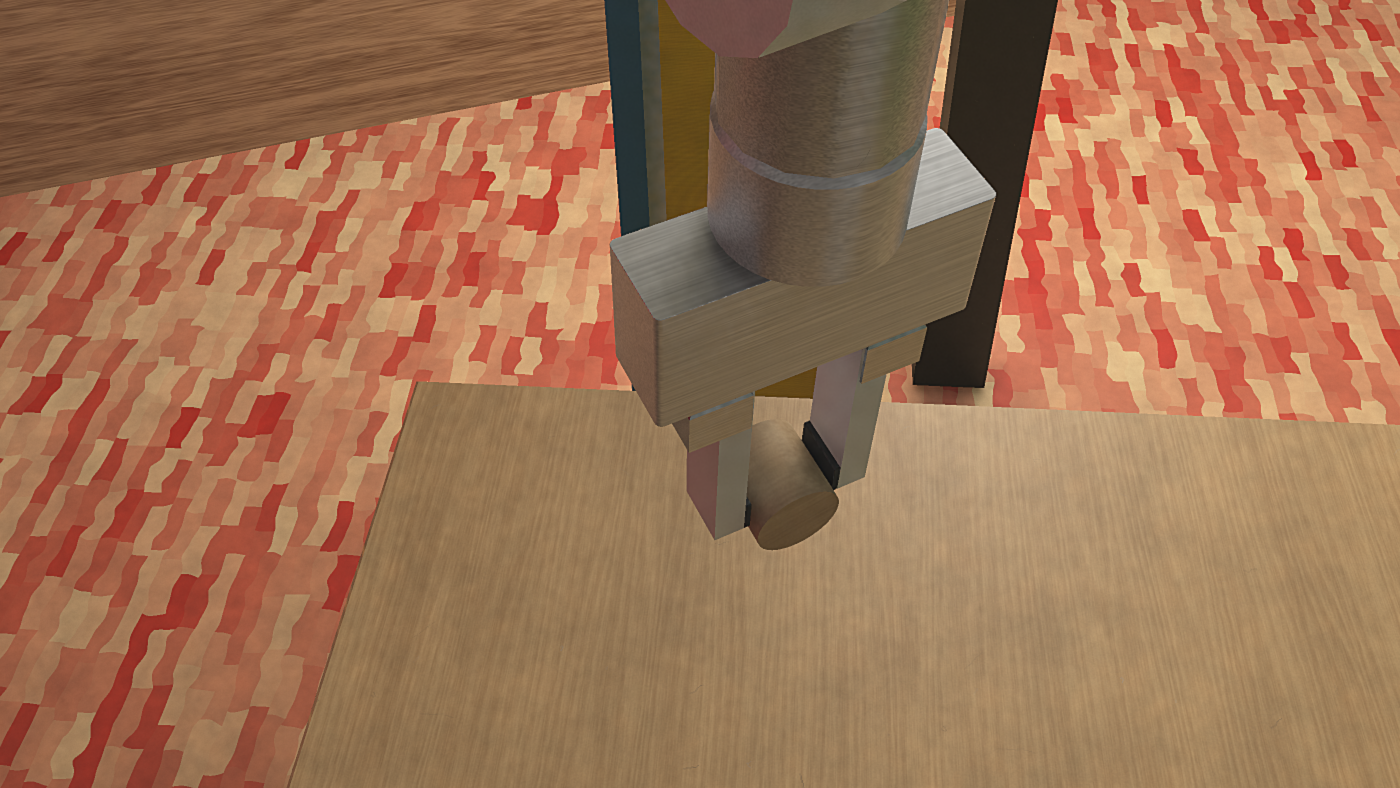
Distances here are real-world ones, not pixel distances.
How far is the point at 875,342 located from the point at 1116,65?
240.9 centimetres

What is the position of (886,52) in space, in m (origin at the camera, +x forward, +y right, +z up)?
(0.292, 0.040, 0.074)

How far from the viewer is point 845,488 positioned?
0.69 metres

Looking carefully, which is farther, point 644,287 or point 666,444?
point 666,444

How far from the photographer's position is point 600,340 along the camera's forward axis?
207.8cm

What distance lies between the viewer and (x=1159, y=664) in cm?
61.6

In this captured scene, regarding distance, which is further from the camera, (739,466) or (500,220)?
(500,220)

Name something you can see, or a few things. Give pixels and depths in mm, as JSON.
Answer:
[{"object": "cylinder", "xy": [785, 487], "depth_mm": 458}]

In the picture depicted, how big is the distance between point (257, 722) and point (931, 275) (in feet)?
4.68

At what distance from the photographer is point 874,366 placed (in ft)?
1.38

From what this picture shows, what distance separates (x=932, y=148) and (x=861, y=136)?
0.08 meters

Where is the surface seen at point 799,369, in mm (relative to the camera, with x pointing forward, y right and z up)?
(395, 29, 7)

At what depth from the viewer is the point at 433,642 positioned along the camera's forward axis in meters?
0.63

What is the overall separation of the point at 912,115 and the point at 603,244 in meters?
1.95

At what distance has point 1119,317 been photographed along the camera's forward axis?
6.882ft

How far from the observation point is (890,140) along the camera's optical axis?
1.036ft

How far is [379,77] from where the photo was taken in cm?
243.4

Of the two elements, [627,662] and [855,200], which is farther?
[627,662]
